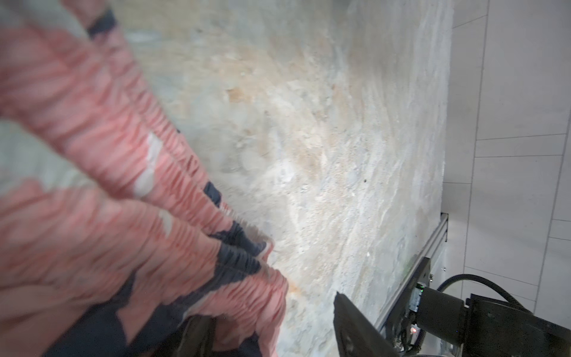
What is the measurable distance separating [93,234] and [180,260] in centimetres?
2.8

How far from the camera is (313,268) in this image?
15.7cm

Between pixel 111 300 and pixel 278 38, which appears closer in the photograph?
pixel 111 300

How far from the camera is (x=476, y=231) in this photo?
1.550 ft

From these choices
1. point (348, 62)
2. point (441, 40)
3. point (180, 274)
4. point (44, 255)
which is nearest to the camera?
point (44, 255)

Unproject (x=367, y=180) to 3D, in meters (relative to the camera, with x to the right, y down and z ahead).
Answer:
(0.092, -0.007, 0.204)

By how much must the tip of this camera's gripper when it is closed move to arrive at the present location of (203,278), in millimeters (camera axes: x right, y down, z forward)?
(-29, -17, -13)

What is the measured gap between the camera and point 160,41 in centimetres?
7.8

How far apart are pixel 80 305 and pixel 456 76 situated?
0.645 m

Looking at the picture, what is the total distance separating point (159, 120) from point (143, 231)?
4.0 cm

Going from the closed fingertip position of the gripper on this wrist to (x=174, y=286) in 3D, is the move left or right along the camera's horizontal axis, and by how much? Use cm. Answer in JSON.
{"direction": "left", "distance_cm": 3.8}

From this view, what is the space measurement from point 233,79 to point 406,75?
250 mm

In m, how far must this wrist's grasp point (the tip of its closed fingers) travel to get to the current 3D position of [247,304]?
0.014

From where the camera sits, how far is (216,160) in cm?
9.7

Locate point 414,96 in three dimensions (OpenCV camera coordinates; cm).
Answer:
(18.9, -11.8, 27.4)

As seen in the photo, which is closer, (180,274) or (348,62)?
(180,274)

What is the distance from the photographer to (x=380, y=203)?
23.1 centimetres

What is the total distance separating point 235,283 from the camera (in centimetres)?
9.1

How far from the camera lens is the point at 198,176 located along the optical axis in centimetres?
8.9

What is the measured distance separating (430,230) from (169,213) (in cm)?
49.6

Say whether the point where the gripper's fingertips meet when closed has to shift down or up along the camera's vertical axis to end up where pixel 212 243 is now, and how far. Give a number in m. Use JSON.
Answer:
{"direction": "up", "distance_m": 0.029}

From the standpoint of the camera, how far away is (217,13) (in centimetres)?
9.1

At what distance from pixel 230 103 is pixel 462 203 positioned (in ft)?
1.996

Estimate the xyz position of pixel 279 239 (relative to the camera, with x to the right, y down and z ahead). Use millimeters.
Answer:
(1, 31, 130)

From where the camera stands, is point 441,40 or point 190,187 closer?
point 190,187

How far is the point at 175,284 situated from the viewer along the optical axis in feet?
0.248

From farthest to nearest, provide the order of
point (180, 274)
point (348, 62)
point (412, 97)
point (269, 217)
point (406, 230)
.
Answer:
point (406, 230) > point (412, 97) > point (348, 62) > point (269, 217) > point (180, 274)
